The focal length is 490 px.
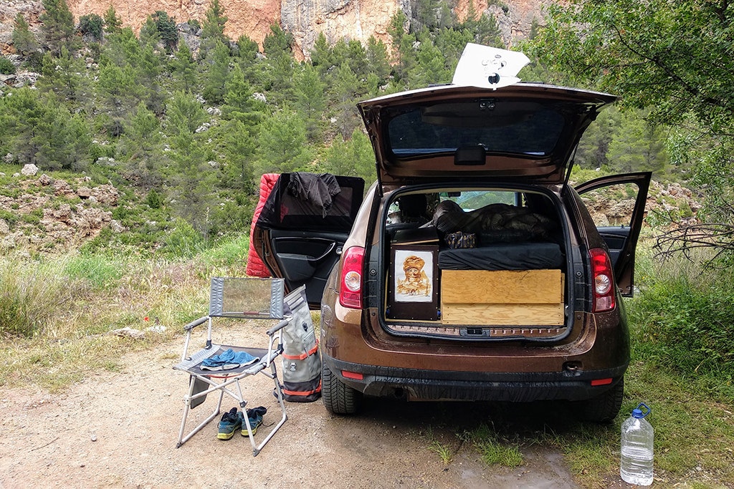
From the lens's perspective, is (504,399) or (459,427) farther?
(459,427)

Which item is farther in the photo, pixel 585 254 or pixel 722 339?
pixel 722 339

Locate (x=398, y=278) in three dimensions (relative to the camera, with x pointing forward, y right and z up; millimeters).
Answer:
(3016, 191, -211)

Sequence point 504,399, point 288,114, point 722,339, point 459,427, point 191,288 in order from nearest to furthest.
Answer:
point 504,399
point 459,427
point 722,339
point 191,288
point 288,114

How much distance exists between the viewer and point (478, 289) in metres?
2.89

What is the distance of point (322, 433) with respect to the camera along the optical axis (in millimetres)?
3064

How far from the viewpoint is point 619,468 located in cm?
256

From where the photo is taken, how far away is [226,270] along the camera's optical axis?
312 inches

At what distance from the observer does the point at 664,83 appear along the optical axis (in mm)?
4922

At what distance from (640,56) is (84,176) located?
33183mm

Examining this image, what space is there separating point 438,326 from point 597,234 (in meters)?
1.06

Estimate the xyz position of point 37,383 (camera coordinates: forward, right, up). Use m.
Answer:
(3.94, -2.64, -1.11)

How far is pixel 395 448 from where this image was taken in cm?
287

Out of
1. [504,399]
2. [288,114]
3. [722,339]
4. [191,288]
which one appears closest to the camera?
[504,399]

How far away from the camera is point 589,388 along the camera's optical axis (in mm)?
2547

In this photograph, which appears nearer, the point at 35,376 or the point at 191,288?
the point at 35,376

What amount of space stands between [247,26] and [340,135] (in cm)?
4722

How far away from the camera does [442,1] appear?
6588 centimetres

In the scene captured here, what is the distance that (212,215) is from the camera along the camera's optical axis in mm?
27109

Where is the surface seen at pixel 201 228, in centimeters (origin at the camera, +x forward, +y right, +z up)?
(2697, -905, 86)

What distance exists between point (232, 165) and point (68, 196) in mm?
9486

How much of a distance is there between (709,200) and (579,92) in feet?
11.1

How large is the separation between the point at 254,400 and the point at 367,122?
7.27 ft
